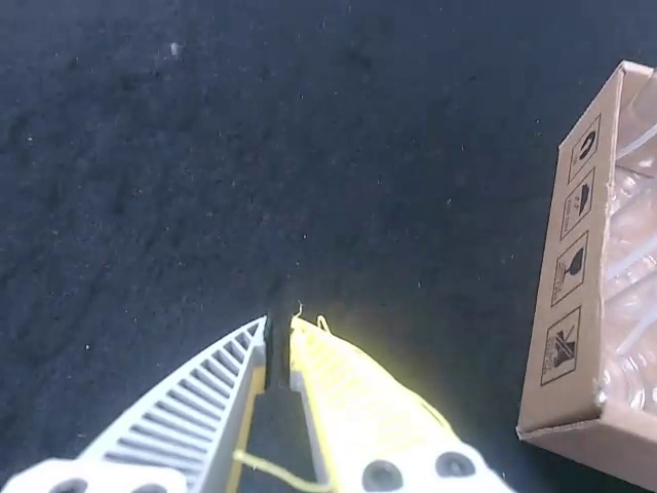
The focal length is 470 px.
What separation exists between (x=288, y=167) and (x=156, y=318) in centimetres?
8.8

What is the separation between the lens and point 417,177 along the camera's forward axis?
0.717 feet

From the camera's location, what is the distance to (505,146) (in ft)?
0.755

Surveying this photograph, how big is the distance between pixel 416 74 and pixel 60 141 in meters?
0.180

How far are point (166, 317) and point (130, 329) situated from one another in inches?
0.53

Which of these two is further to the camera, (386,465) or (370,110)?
(370,110)

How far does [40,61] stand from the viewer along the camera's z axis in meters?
0.240

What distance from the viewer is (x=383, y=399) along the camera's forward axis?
0.312ft

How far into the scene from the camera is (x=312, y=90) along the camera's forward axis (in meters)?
0.240

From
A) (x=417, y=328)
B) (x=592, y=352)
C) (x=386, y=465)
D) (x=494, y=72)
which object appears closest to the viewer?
(x=386, y=465)

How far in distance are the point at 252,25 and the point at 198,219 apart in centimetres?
12.7

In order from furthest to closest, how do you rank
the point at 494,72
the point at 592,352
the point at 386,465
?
the point at 494,72, the point at 592,352, the point at 386,465

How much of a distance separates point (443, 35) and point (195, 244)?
0.604ft

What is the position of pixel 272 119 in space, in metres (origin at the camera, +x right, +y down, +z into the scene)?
(-0.022, -0.059, 0.230)

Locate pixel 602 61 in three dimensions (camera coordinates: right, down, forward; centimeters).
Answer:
(16.1, -10.1, 26.3)

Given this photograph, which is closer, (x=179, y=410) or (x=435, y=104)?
(x=179, y=410)

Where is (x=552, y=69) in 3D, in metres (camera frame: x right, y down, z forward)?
(0.130, -0.094, 0.257)

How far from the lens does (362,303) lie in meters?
0.188

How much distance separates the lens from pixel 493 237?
8.09 inches

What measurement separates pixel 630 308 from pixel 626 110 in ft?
0.270

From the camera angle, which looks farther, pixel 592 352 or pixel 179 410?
pixel 592 352

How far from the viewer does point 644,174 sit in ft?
0.713

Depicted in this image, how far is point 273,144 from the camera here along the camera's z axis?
223mm
